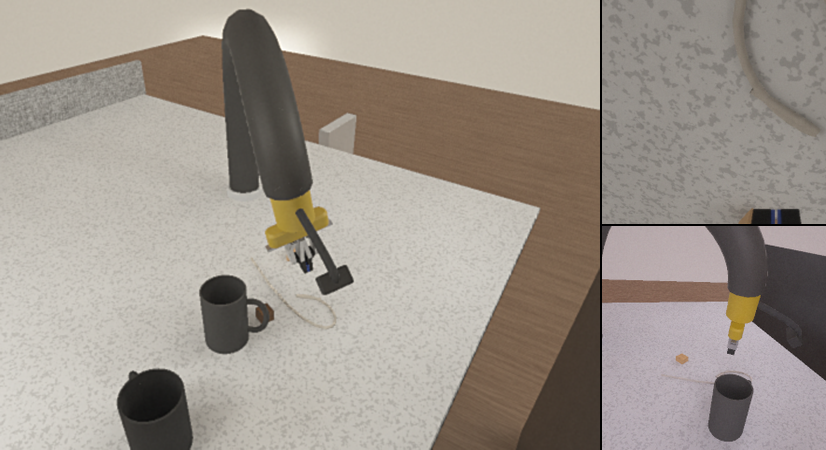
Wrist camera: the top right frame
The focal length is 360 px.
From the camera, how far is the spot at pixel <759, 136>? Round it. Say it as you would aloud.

twenty-three centimetres

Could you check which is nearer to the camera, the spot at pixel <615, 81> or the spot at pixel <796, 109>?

the spot at pixel <796, 109>

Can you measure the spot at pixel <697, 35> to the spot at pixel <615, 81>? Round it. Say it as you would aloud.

seven centimetres

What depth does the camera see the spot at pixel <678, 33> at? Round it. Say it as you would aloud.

twenty centimetres

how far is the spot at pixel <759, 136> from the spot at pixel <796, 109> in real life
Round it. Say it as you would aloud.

four centimetres

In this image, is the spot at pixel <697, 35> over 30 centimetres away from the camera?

nope

